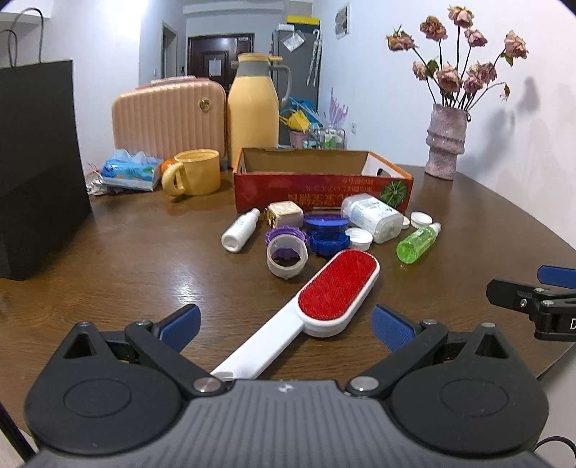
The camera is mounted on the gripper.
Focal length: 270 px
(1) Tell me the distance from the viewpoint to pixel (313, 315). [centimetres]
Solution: 22.7 cm
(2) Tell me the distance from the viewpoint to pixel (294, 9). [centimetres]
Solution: 277.6 cm
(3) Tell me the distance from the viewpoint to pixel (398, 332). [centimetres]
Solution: 10.8 cm
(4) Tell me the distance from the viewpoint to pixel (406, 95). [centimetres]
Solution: 124.0 cm
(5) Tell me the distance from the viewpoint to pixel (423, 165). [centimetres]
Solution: 119.7 cm
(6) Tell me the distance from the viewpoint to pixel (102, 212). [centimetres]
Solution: 46.0 cm
